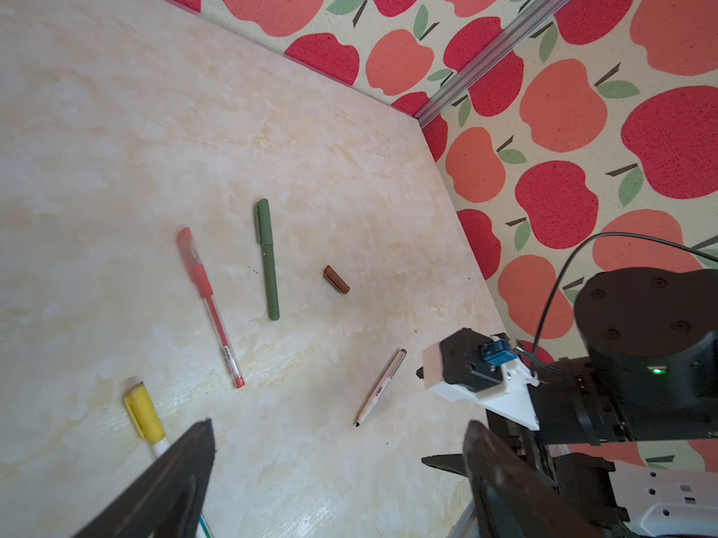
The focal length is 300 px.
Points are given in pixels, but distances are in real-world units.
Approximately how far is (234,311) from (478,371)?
22.2 cm

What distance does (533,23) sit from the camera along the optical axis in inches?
27.14

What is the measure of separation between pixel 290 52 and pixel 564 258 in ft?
2.31

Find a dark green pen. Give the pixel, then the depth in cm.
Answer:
(266, 258), 33.3 cm

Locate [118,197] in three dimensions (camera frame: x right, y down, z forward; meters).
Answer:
(-0.216, -0.060, 0.254)

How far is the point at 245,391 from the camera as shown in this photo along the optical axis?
27.5cm

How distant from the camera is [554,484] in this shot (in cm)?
21.9

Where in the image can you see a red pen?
(210, 303)

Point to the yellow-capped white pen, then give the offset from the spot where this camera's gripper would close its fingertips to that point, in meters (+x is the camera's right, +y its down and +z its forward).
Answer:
(144, 419), offset (-0.150, 0.054, 0.115)

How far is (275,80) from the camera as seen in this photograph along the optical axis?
46.7cm

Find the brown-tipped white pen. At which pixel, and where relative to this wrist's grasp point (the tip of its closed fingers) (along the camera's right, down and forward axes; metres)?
(382, 387), offset (0.034, 0.089, 0.286)

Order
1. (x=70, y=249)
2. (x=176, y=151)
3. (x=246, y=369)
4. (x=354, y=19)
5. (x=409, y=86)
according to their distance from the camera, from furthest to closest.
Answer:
(x=409, y=86), (x=354, y=19), (x=176, y=151), (x=246, y=369), (x=70, y=249)

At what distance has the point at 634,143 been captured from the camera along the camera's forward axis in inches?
24.19

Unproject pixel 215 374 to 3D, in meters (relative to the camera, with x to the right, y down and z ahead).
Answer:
(-0.129, 0.087, 0.262)

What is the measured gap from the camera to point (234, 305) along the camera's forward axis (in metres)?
0.30

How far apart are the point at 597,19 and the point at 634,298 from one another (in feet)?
2.41

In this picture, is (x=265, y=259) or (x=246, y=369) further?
(x=265, y=259)

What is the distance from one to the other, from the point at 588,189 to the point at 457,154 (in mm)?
308

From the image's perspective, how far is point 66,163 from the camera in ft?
0.77

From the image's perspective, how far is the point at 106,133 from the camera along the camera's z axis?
0.871 ft

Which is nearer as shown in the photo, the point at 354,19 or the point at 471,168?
the point at 354,19
